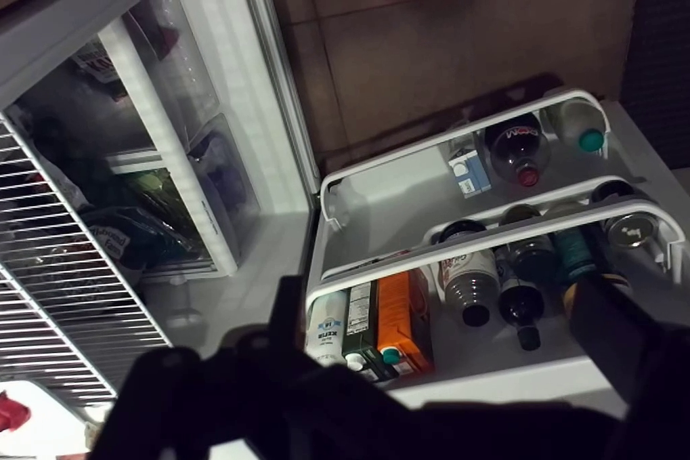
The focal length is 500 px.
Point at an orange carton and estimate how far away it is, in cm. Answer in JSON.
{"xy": [403, 310], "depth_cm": 79.4}
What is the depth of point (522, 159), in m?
0.954
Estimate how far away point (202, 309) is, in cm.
114.7
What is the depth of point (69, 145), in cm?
97.5
